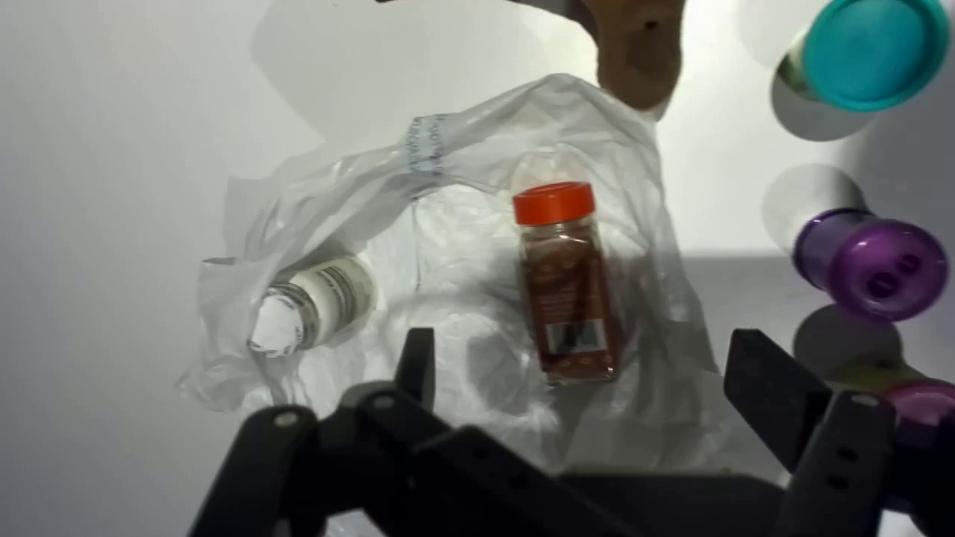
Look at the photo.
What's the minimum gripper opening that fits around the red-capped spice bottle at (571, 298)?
roughly 4.5cm
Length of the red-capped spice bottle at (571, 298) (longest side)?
roughly 10.8cm
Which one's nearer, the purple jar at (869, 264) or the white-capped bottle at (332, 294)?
the purple jar
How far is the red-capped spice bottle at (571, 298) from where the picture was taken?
roughly 28.6cm
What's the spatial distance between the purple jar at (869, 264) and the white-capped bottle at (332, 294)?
roughly 26.3cm
